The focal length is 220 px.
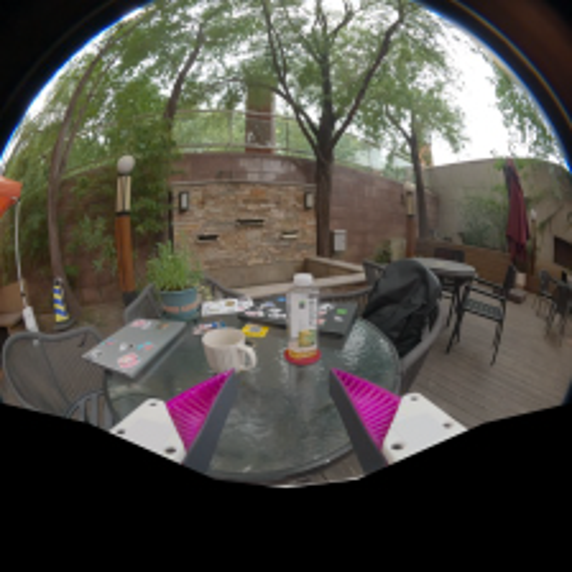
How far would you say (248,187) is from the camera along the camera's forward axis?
3.437 m

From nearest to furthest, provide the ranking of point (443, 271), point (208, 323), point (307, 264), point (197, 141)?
point (208, 323)
point (443, 271)
point (197, 141)
point (307, 264)

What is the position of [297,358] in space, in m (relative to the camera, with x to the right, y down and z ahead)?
(0.025, 0.184, 0.534)

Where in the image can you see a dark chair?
[404,302]

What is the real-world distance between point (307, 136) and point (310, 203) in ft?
4.371

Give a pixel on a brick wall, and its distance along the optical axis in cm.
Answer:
[243,205], 347.4 cm

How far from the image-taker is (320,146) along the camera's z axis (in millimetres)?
3617

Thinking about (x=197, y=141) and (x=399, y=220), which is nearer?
(x=197, y=141)

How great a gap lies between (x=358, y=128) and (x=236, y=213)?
3.402 metres

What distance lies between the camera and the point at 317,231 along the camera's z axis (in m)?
4.167

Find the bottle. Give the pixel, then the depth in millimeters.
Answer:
(302, 317), 526 millimeters

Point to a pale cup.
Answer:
(231, 348)

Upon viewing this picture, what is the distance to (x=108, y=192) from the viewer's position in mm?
2044

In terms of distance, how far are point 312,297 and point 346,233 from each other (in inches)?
167.28

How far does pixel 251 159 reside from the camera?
3.324 metres

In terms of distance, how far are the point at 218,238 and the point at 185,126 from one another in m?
2.073

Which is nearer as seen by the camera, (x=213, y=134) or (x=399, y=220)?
(x=213, y=134)

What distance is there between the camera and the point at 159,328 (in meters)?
0.663

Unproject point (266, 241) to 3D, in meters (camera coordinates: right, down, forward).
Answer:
(-0.354, -0.750, 3.795)

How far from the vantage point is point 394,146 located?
444.6cm

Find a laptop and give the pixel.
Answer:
(134,343)

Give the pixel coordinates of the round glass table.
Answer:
(256, 409)

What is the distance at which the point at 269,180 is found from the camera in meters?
3.547
